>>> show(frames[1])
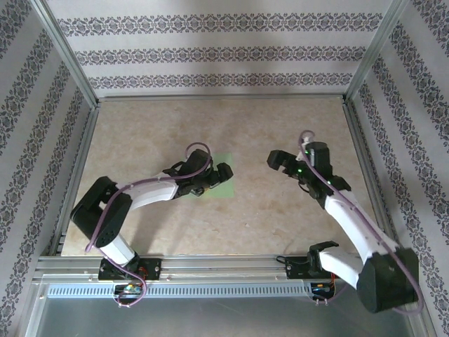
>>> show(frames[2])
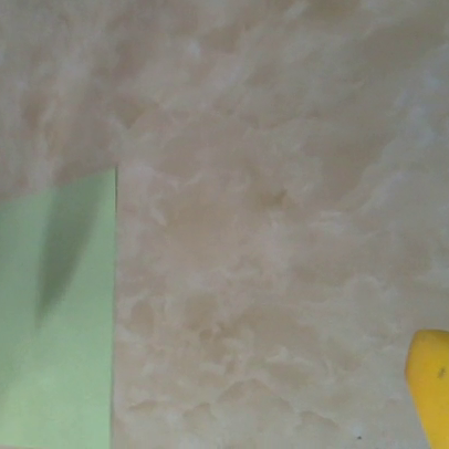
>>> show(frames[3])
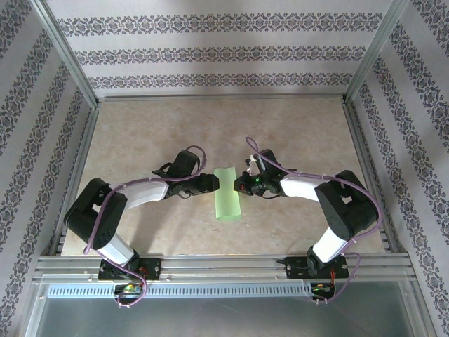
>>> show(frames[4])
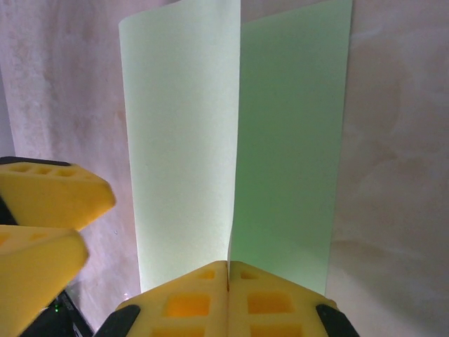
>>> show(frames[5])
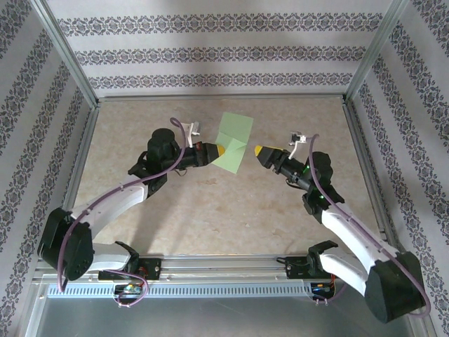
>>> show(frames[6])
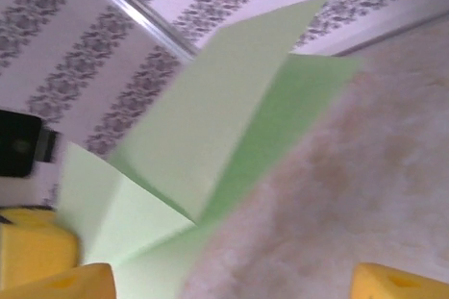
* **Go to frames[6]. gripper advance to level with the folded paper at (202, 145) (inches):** 2.7
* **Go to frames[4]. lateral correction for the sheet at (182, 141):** left
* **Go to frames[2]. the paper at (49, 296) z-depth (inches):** 13.2
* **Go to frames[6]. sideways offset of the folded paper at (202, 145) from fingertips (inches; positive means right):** -0.5
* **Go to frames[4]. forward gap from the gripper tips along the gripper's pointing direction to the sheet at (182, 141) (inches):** 2.6
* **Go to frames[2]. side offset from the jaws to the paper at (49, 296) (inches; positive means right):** -4.3
